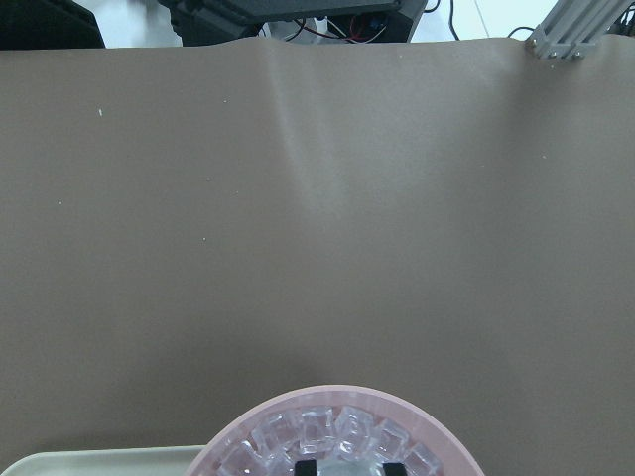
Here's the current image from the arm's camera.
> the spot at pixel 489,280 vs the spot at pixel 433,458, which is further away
spot at pixel 489,280
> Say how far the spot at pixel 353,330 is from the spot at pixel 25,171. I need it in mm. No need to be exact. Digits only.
311
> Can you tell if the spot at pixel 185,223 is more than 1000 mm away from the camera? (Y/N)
N
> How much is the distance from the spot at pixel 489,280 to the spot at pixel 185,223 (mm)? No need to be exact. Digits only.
278
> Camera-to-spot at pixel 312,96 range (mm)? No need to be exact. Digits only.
465
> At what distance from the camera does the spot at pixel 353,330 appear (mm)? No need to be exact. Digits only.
387
